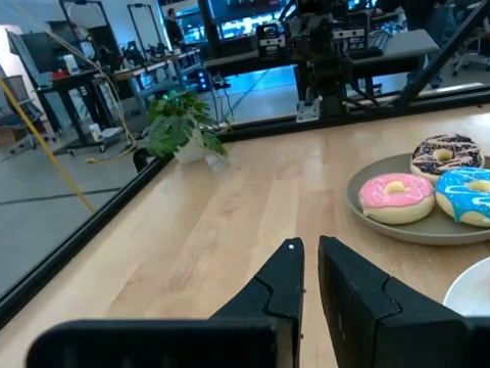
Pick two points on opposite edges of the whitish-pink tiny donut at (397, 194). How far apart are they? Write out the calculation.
Physical size ≈ 8.1 cm
Opposite edges: (359, 198), (434, 198)
Size in the image = 434 - 359 = 75 px
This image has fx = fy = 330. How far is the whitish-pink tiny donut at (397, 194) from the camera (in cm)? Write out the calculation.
Distance = focal length × physical size / size in the image = 330 × 8.1 / 75 = 35.6 cm
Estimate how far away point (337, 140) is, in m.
0.660
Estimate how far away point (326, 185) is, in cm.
49.9
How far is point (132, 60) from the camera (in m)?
3.834
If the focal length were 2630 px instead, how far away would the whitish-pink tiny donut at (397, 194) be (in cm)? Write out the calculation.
Distance = focal length × physical size / size in the image = 2630 × 8.1 / 75 = 284.0 cm
